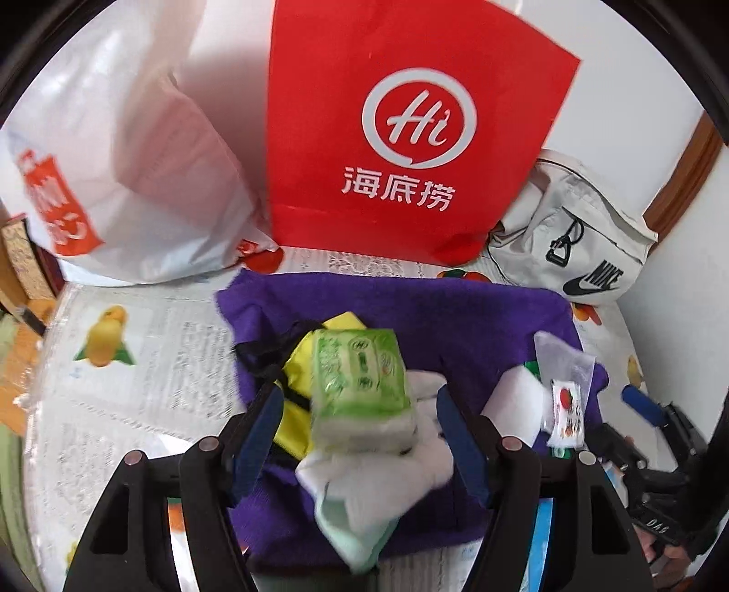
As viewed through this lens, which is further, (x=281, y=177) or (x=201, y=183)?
(x=281, y=177)

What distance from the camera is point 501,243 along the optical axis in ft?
1.040

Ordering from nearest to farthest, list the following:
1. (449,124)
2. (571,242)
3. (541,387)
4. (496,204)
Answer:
1. (449,124)
2. (541,387)
3. (496,204)
4. (571,242)

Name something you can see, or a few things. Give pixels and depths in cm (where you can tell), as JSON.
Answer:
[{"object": "yellow pouch", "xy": [296, 378], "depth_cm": 17.8}, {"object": "purple towel", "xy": [410, 310], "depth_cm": 24.8}, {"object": "green tissue pack", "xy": [359, 382], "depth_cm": 14.7}, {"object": "red paper bag", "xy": [410, 127], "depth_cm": 17.0}, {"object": "white plastic bag", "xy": [122, 173]}]

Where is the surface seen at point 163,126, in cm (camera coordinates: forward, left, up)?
(11.3, 12.5, 12.1)

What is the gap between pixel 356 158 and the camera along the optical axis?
19.5cm

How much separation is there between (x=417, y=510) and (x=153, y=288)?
0.298 metres

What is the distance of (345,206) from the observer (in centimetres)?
23.7

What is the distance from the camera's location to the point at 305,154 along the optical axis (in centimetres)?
19.2

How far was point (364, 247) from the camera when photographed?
27.9 centimetres

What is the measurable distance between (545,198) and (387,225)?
18.1 centimetres

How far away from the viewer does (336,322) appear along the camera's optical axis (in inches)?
7.83

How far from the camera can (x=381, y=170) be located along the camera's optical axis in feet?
0.670

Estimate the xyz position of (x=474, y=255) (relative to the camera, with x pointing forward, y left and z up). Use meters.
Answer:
(0.293, -0.130, 0.069)

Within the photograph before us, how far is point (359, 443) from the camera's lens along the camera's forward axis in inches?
5.31

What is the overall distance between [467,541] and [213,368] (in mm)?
231

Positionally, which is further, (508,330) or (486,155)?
(508,330)

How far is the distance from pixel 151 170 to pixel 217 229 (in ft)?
0.302
